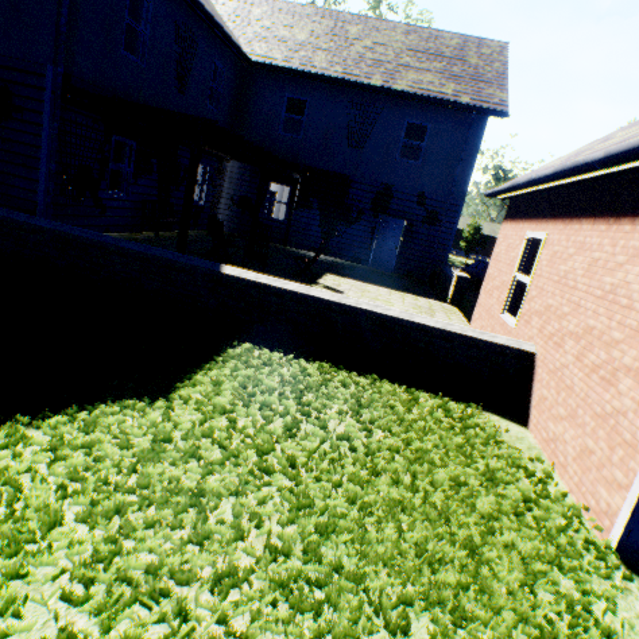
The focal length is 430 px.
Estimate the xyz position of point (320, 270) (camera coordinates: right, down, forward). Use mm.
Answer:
(31, -1646, 14253)

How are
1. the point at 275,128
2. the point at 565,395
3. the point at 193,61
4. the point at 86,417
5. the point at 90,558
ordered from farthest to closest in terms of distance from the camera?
the point at 275,128 → the point at 193,61 → the point at 565,395 → the point at 86,417 → the point at 90,558

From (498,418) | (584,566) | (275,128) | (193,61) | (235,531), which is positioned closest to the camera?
(235,531)

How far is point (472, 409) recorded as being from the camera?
556cm

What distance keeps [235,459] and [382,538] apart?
1252 mm

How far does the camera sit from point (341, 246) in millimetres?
18503

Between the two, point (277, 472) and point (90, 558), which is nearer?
point (90, 558)

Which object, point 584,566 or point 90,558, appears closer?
point 90,558

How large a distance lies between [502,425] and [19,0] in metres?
11.7

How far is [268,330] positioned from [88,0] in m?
8.56

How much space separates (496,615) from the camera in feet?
8.25

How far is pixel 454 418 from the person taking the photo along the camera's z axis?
5.09 m

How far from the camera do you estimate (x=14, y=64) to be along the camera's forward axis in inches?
350

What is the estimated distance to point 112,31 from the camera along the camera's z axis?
1008cm

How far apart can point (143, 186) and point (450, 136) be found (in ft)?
38.2

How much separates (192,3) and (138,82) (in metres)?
3.21

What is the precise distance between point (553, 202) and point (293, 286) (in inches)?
169

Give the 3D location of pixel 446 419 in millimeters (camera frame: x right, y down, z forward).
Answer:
(1496, 1171, 5051)

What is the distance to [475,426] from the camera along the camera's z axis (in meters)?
4.97

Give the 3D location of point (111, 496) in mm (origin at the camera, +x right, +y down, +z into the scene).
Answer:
(-1306, 1109, 2757)

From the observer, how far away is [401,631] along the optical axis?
232 centimetres

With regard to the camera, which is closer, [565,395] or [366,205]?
[565,395]

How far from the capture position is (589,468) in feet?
13.2
